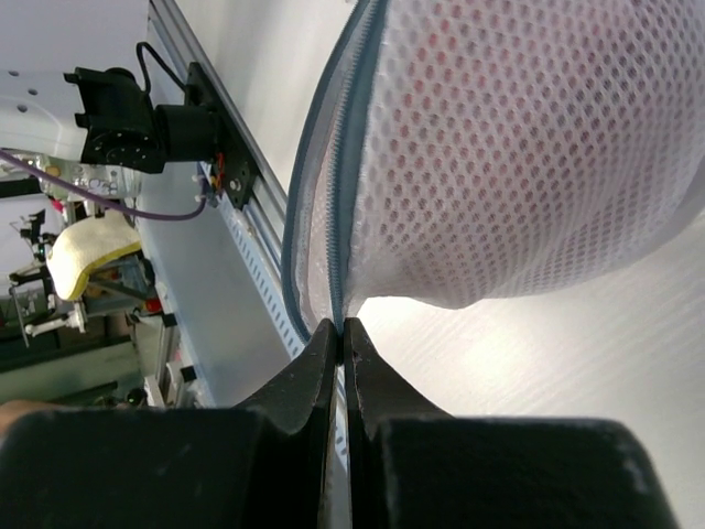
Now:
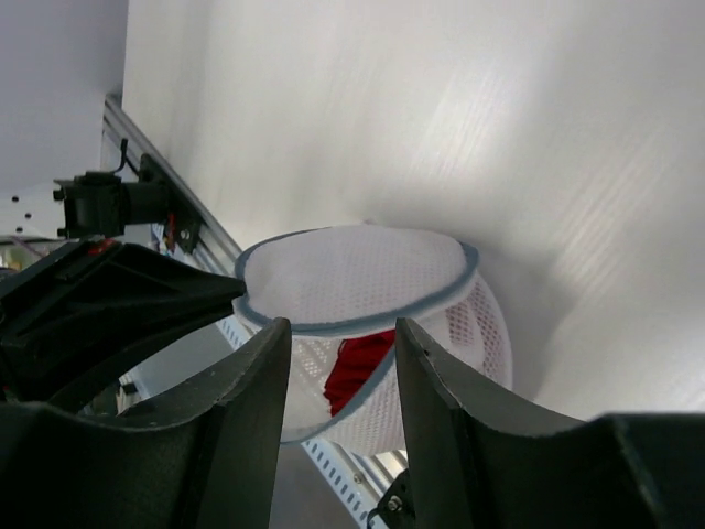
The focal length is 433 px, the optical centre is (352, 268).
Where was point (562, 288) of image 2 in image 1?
out of view
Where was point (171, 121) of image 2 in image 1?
[228, 24]
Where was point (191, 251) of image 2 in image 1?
[241, 207]
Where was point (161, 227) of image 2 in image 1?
[208, 165]
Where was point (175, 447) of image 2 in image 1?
on the gripper
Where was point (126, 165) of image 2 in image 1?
[172, 70]
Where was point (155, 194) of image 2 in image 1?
[202, 125]
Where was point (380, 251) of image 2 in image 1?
hidden
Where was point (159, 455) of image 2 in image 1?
on the gripper
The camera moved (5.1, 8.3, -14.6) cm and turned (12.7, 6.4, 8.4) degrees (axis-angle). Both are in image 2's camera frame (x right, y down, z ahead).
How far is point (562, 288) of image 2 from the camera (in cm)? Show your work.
In image 1: out of view, so can't triangulate
Depth ~ 26.6 cm
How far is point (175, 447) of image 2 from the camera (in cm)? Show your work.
In image 1: it moves with the camera, so can't triangulate
Depth ~ 5.1 cm
